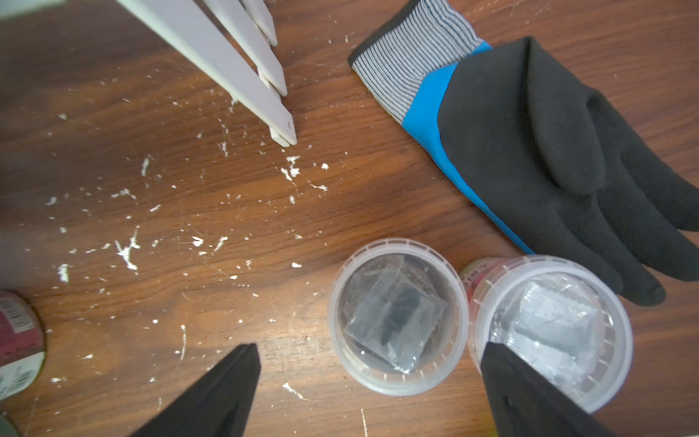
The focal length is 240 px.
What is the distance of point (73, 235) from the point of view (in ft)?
0.67

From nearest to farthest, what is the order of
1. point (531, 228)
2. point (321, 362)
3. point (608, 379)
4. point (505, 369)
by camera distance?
point (505, 369) → point (608, 379) → point (531, 228) → point (321, 362)

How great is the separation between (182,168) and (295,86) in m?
0.11

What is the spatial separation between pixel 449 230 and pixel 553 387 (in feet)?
0.40

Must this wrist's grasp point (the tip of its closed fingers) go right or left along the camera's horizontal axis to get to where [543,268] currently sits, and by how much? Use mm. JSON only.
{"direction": "right", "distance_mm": 84}

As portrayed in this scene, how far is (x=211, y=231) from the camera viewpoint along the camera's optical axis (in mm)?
197

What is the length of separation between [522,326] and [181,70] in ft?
0.96

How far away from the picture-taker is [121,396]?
0.20 metres

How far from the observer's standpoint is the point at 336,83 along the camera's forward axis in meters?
0.19

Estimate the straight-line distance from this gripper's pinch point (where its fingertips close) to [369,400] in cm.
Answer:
12.3

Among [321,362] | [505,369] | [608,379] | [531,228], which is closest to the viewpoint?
[505,369]

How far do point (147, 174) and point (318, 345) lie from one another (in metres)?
0.19

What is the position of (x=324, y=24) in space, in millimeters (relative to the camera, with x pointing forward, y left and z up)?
(193, 29, 144)

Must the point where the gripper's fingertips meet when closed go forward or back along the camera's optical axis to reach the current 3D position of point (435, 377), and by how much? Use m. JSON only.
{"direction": "forward", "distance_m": 0.030}

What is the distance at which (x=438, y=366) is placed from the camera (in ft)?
0.41

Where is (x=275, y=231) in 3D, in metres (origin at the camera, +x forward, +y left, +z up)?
(0.194, 0.069, -0.008)

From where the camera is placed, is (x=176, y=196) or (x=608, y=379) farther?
(x=176, y=196)

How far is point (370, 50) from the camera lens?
0.18 m

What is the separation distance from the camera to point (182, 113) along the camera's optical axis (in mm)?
200

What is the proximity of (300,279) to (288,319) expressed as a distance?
1.23 inches

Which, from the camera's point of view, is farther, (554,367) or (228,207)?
(228,207)

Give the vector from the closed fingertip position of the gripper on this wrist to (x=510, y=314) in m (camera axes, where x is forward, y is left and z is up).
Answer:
(0.031, -0.071, 0.006)

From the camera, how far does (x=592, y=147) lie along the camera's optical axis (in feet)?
0.50

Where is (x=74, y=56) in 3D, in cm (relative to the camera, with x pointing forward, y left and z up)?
(20.6, 24.3, 12.8)

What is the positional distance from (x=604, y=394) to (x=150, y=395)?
0.31m

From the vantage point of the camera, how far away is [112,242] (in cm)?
20.3
